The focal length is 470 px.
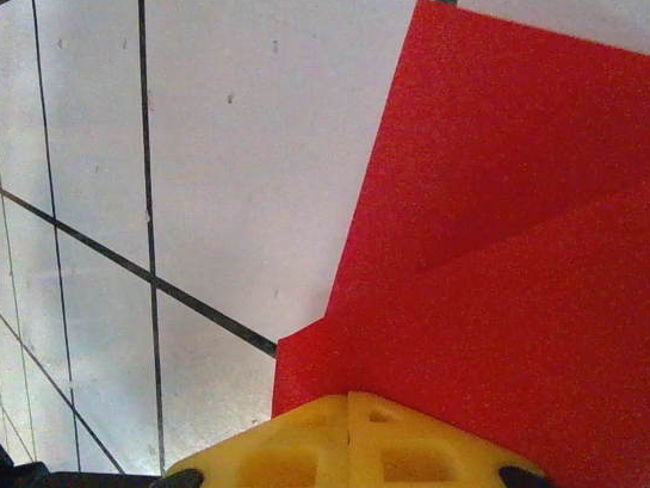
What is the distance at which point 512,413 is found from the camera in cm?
6.4

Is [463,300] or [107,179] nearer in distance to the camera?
[463,300]

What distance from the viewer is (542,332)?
0.197 feet

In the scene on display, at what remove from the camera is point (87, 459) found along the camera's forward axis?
0.796 feet

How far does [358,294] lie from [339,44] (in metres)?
0.045

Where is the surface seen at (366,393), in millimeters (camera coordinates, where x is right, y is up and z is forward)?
(7, -26, 83)

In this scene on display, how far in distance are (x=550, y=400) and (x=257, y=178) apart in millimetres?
74

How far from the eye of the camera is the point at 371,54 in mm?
80

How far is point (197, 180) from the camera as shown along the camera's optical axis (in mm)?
126

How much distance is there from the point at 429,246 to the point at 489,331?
0.015 meters

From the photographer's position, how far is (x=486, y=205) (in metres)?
0.064

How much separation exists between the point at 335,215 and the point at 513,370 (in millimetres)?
43

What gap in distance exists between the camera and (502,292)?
63 millimetres

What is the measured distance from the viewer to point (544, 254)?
5.8cm

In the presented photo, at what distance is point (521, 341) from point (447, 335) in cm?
1.1

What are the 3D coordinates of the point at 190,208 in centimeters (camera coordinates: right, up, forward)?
(-3.7, 1.0, 13.0)

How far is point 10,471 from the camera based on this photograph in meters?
0.143

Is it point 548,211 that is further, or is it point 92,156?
point 92,156

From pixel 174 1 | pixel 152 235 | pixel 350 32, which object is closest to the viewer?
pixel 350 32

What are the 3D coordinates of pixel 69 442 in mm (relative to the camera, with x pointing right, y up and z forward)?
(-143, -111, 265)

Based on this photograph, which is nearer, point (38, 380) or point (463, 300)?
point (463, 300)

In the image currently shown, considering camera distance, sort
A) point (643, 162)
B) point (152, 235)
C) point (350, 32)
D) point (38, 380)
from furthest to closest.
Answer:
point (38, 380) → point (152, 235) → point (350, 32) → point (643, 162)

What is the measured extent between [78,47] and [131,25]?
45 mm
